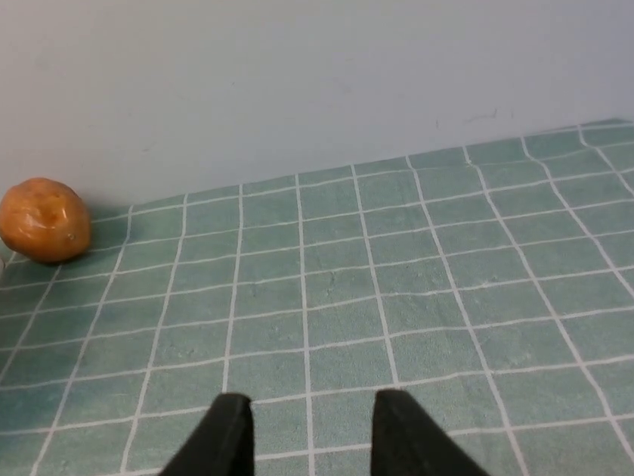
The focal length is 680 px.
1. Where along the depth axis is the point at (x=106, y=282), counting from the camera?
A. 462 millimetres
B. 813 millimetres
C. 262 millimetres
A.
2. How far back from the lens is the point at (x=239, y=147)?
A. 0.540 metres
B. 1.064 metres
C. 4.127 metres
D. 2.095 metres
A.
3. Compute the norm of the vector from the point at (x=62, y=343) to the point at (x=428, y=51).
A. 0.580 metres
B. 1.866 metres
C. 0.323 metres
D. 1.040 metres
C.
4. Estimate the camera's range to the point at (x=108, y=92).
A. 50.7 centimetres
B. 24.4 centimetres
A.
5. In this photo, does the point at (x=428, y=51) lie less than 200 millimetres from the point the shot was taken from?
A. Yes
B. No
B.
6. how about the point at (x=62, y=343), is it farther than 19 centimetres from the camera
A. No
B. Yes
B.
